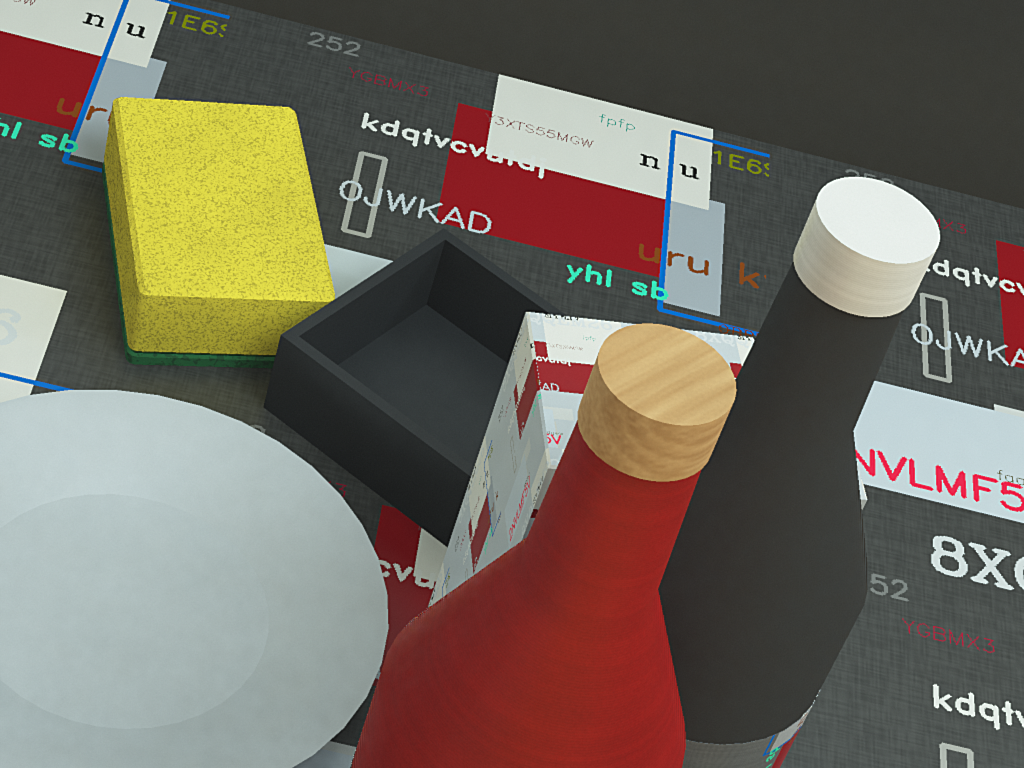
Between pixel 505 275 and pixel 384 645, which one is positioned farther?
pixel 505 275

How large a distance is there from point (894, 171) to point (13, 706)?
0.613 m

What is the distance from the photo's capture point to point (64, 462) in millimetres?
841

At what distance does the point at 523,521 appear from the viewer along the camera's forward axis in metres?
0.704

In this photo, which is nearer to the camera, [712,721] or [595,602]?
[595,602]

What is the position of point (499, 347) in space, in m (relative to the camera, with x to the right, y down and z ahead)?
(-0.005, -0.014, 0.940)

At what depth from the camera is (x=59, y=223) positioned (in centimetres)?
94.1

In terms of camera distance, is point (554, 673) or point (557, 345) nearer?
point (554, 673)

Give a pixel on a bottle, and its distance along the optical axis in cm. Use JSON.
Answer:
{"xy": [790, 485], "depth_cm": 59.5}

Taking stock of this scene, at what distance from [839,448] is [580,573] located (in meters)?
0.099

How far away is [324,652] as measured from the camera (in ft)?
2.643

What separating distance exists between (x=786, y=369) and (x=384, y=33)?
0.653 metres

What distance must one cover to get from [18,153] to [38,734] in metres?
0.294

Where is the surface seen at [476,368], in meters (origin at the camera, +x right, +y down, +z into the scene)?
(-0.014, -0.006, 0.935)

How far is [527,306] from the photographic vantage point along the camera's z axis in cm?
92.0

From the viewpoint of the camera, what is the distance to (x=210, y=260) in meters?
0.890

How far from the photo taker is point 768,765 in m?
0.657

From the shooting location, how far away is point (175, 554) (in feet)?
2.725
